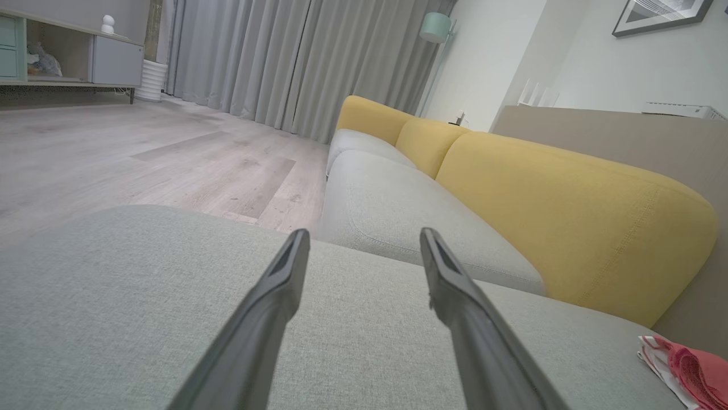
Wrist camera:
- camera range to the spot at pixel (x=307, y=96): 3.30 m
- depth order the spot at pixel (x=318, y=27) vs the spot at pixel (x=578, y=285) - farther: The spot at pixel (x=318, y=27)
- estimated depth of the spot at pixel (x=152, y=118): 2.05 m
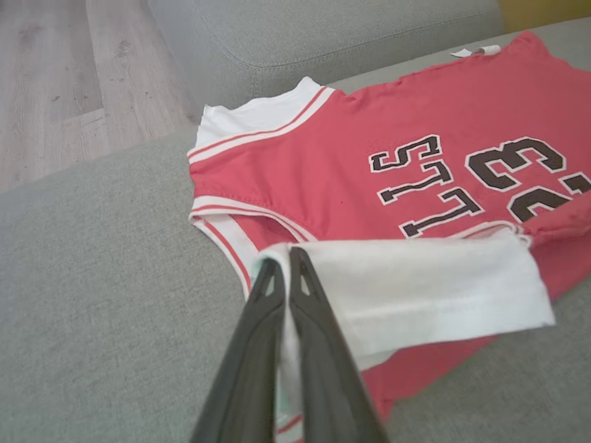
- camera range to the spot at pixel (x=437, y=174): 0.23 m
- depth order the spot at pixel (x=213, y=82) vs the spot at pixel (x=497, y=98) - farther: The spot at pixel (x=213, y=82)
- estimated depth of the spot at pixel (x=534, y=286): 0.12 m
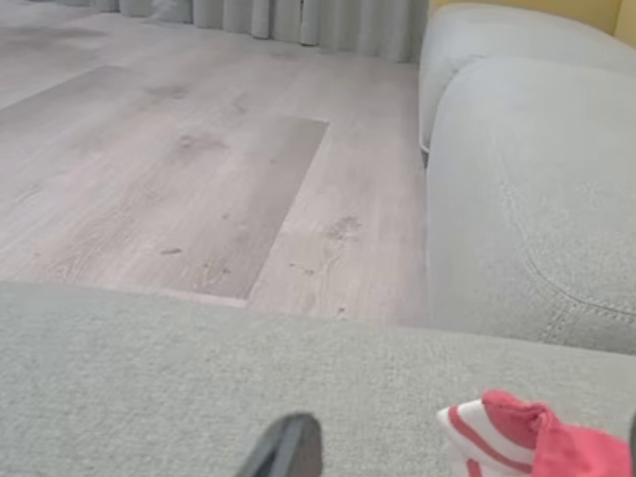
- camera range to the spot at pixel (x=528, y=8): 2.60 m
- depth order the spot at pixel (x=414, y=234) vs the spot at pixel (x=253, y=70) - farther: The spot at pixel (x=253, y=70)
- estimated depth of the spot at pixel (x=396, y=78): 3.05 m
